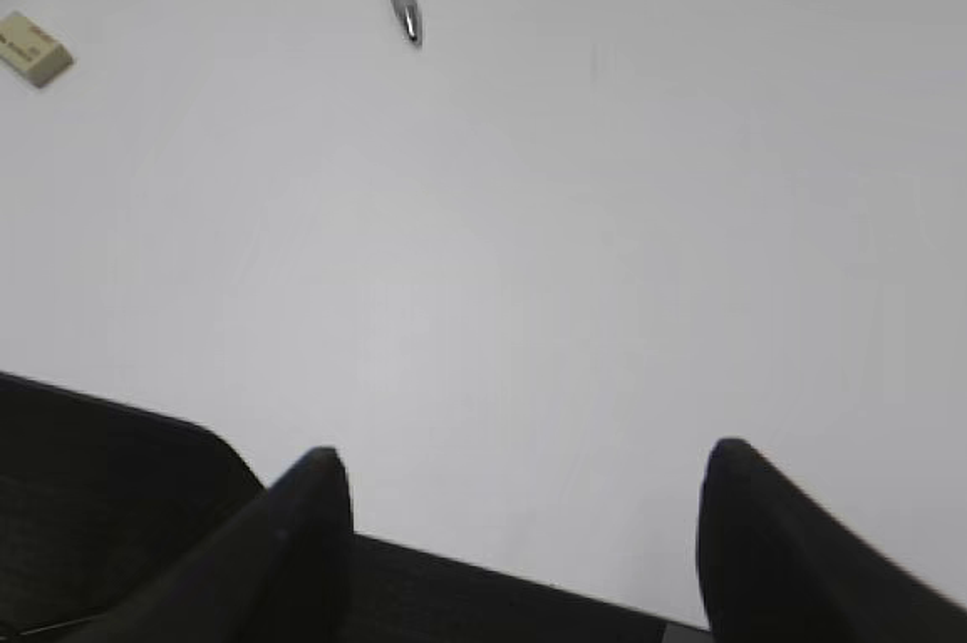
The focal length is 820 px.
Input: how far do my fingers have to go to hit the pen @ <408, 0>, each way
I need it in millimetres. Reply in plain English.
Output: Approximately 51 millimetres left, 55 millimetres up and 319 millimetres forward.
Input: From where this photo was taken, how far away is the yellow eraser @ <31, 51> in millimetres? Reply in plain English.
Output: It's 370 millimetres away.
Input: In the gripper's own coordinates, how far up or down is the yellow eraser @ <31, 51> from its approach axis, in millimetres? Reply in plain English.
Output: The up/down offset of the yellow eraser @ <31, 51> from the tool axis, in gripper coordinates, is 35 millimetres up.
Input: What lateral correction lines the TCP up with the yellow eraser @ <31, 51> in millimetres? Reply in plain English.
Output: I'd say 218 millimetres left.
